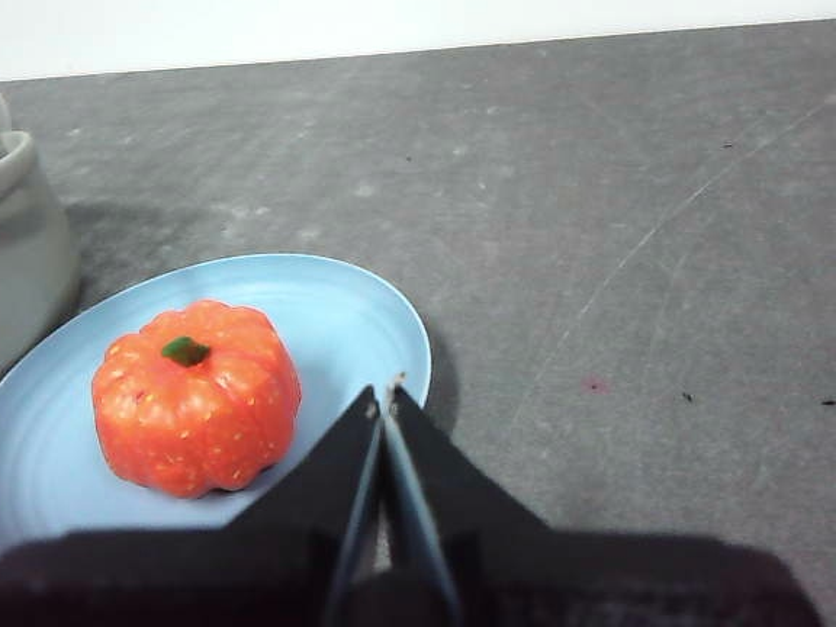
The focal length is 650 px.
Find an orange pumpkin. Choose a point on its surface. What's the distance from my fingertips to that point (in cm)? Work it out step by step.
Where the fingertips would meet: pixel (382, 402), depth ≈ 13.4 cm
Orange pumpkin: pixel (195, 394), depth ≈ 23.6 cm
Ahead = object depth − fingertip depth = 23.6 − 13.4 = 10.2 cm
Right of the fingertips ≈ -6.8 cm
Down from the fingertips ≈ 1.6 cm
Distance = √(ahead² + right² + down²) = √(10.2² + (-6.8)² + 1.6²) = 12.4 cm
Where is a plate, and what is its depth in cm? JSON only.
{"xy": [38, 481], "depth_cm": 27.7}
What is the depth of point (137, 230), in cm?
47.1
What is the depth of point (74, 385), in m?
0.323
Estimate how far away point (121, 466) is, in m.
0.249
